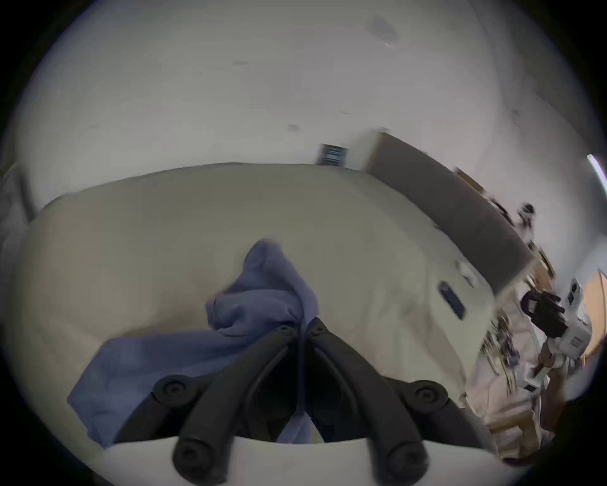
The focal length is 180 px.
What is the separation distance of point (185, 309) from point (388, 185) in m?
1.122

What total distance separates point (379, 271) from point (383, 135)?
3.169ft

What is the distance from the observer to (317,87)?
2.176 ft

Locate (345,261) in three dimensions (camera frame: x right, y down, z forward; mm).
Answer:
(105, 46, 450)

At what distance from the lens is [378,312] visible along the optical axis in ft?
1.195

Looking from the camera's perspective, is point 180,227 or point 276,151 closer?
point 180,227

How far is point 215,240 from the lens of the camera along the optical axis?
0.385m

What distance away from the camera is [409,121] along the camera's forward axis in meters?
1.046

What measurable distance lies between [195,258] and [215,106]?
650 mm

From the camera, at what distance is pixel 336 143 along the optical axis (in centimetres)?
96.3

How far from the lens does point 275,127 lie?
2.446 ft

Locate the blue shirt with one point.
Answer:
[183,356]

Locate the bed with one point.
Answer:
[131,256]

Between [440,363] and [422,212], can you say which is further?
[422,212]

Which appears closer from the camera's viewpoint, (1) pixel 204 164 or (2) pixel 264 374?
(2) pixel 264 374

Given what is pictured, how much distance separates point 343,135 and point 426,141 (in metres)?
1.089

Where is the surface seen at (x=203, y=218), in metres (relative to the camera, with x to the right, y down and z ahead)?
(-0.268, -0.068, 0.428)

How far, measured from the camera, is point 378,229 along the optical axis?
1.982 ft

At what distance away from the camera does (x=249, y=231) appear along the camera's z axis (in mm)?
437
